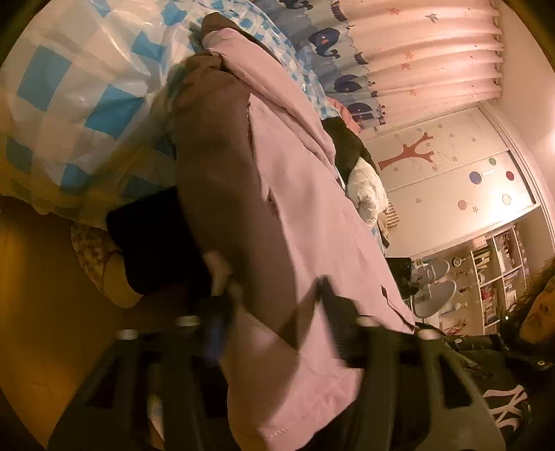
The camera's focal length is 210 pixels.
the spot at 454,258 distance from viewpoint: 1.84 m.
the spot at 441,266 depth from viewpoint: 1.23 m.
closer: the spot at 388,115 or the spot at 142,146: The spot at 142,146.
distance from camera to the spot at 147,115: 0.20 m.
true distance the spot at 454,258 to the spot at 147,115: 2.85 m.
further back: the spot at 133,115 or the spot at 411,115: The spot at 411,115.
